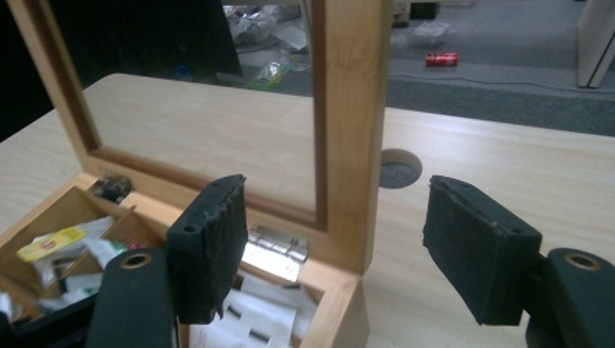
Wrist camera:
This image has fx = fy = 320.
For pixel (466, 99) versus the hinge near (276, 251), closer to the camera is the hinge near (276, 251).
